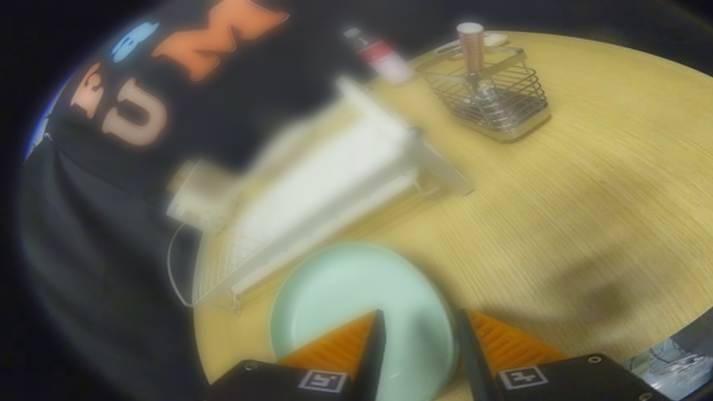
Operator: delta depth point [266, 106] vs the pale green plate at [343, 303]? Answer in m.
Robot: 0.506 meters
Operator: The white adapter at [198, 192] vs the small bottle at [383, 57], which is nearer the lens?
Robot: the small bottle
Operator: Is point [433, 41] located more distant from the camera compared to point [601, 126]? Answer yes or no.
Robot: yes
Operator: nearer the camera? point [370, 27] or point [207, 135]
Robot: point [370, 27]
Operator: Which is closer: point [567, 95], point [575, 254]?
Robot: point [575, 254]
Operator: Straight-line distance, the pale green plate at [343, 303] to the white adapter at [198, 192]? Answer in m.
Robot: 0.538 meters
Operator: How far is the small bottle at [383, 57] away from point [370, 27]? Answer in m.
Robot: 0.253 meters
